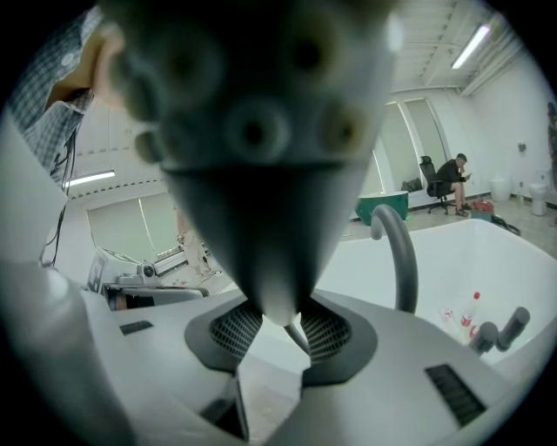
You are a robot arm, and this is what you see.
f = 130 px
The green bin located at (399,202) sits 2.187 meters from the camera.
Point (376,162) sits 2.825 meters from the camera.
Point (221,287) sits 1.961 meters from the camera.
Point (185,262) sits 3.758 meters from the camera.
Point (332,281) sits 0.838 meters from the camera.
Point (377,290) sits 0.689 meters from the camera.
